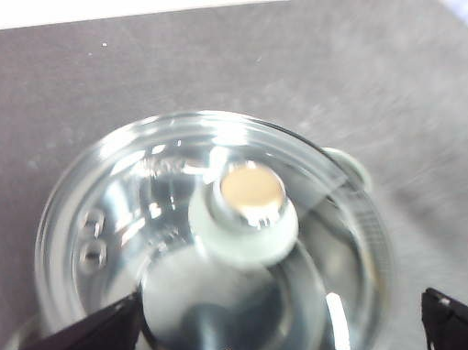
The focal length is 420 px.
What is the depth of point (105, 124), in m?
0.489
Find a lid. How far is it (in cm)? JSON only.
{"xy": [249, 242], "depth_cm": 25.5}
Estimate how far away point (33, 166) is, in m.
0.436
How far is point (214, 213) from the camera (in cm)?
24.8
